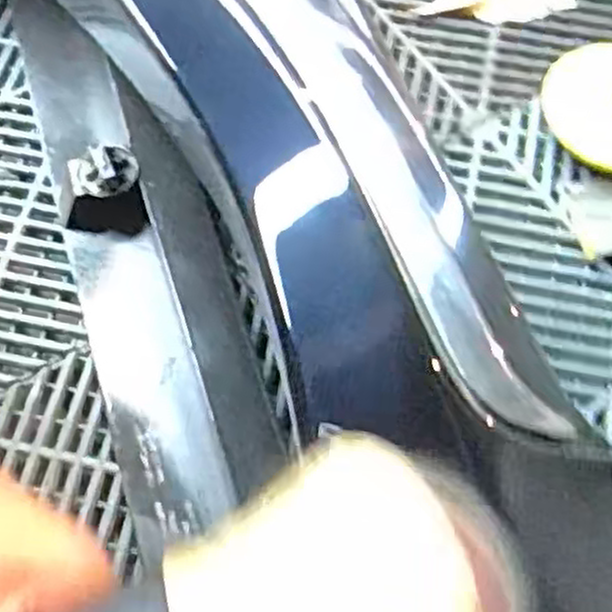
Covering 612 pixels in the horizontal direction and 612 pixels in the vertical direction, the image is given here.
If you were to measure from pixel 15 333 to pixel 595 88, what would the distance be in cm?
40.8

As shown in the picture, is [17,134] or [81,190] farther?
[17,134]

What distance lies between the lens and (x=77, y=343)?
1.601 feet

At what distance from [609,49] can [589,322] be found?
200 mm

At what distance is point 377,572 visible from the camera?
0.20 meters

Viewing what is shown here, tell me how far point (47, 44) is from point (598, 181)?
397 millimetres

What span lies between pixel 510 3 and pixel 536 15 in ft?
0.07

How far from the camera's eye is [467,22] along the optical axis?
57.8 centimetres

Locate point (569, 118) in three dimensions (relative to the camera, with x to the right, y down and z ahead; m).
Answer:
(0.178, -0.126, 0.533)

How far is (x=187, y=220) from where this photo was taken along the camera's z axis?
1.586ft

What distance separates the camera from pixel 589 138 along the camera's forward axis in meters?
0.52

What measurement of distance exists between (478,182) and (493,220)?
1.22 inches

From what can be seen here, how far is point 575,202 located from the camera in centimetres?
51.4

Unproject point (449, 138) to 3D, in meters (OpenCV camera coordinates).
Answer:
(0.098, -0.114, 0.542)

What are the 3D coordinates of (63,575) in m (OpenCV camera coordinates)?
(-0.077, 0.086, 0.259)

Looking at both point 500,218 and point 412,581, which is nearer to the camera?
point 412,581

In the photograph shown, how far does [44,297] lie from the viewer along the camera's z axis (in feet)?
1.64

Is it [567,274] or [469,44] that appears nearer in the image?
[567,274]

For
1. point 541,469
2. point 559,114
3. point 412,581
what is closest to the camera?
point 412,581

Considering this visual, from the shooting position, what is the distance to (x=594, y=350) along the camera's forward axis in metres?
0.48

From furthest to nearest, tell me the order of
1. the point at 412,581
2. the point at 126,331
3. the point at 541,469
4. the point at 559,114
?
the point at 559,114
the point at 126,331
the point at 541,469
the point at 412,581

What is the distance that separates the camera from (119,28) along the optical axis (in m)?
0.45

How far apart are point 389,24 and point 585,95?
150 millimetres
